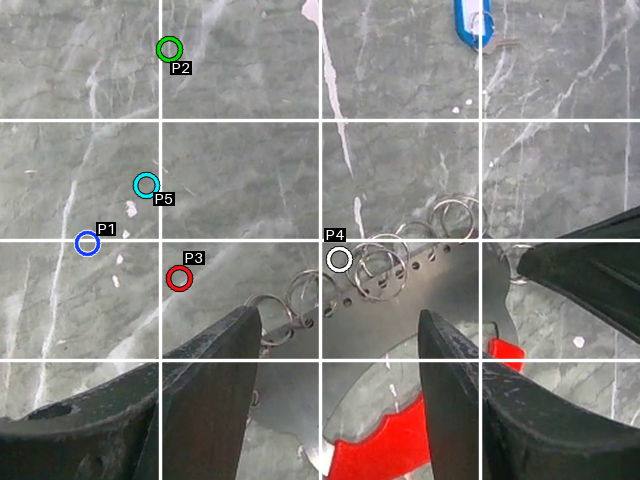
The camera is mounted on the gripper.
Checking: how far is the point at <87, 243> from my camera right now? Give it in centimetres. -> 21.4
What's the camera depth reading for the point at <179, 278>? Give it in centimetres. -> 22.2
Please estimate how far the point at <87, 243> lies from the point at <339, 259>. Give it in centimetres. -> 10.6
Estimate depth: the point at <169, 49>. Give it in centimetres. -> 24.0
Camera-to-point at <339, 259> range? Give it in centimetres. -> 24.4
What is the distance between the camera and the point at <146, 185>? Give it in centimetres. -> 22.5
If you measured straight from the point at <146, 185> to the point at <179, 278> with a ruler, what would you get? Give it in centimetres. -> 4.2
